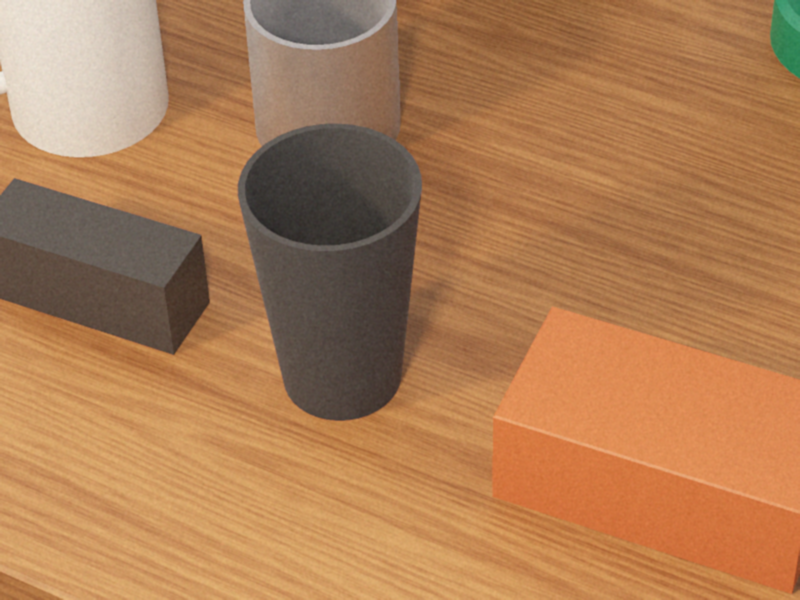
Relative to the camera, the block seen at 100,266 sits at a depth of 96.4 cm.
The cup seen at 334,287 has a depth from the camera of 88.5 cm.
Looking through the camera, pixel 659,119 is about 108.4 cm away.
